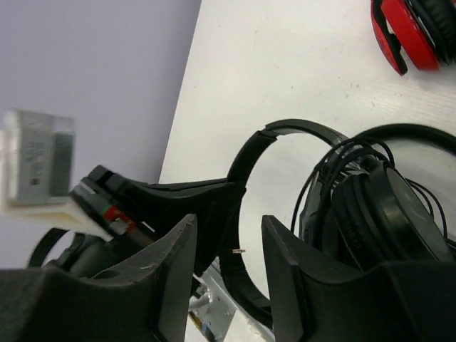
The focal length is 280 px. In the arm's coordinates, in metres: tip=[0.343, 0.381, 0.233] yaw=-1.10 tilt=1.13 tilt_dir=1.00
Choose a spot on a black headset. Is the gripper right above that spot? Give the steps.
Black headset: pixel (371, 220)
Where the gripper would land: (384, 200)
Offset right in the image: about 0.059 m (as if seen from straight overhead; perspective puts the point's pixel left of the landing spot)
Offset up in the image: about 0.000 m
Image right, in the arm's axes = (cos(yaw), sin(yaw)) = (cos(-1.10), sin(-1.10)) = (0.454, -0.891)
Image up, in the arm's axes = (-sin(yaw), cos(yaw)) = (0.891, 0.454)
Move = offset right * image right + offset up * image up = 0.059 * (0.454, -0.891) + 0.000 * (0.891, 0.454) = (0.027, -0.053) m
Target = tip + move = (0.343, 0.381) + (0.027, -0.053) = (0.370, 0.328) m
Distance to move = sqrt(0.027^2 + (-0.053)^2) = 0.059 m
Lined up (within 0.02 m)? 0.059 >= 0.02, so no
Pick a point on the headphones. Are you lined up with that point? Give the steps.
Headphones: pixel (423, 24)
Where the gripper would land: (384, 200)
Offset right in the image: about 0.061 m
Offset up in the image: about 0.142 m
Image right, in the arm's axes = (cos(yaw), sin(yaw)) = (cos(-1.10), sin(-1.10)) = (0.454, -0.891)
Image up, in the arm's axes = (-sin(yaw), cos(yaw)) = (0.891, 0.454)
Move = offset right * image right + offset up * image up = 0.061 * (0.454, -0.891) + 0.142 * (0.891, 0.454) = (0.154, 0.010) m
Target = tip + move = (0.343, 0.381) + (0.154, 0.010) = (0.497, 0.391) m
Distance to move = sqrt(0.154^2 + 0.010^2) = 0.154 m
Lined up (within 0.02 m)? 0.154 >= 0.02, so no
